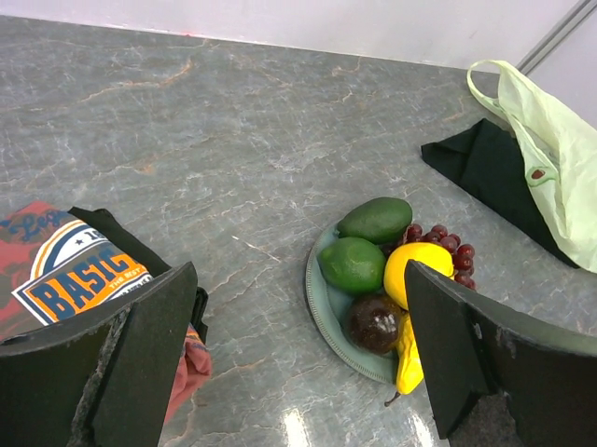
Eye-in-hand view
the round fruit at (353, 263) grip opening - 7.2 centimetres
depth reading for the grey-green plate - 42.8 centimetres
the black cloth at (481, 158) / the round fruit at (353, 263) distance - 39.9 centimetres
